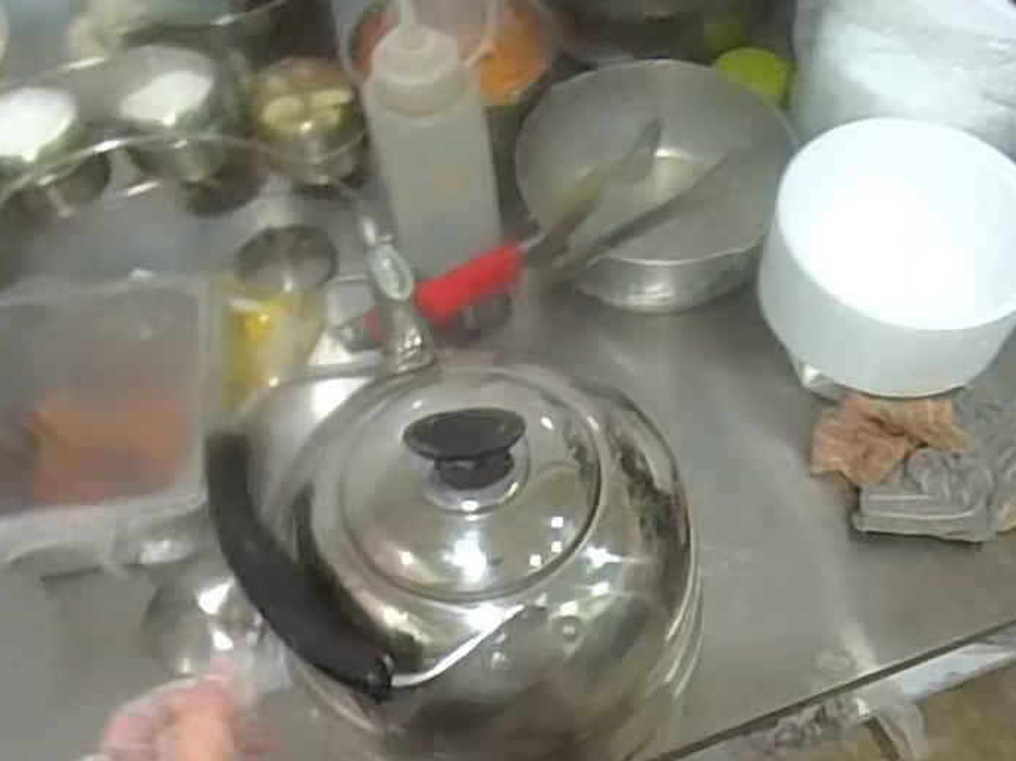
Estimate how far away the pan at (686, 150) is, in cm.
75.4
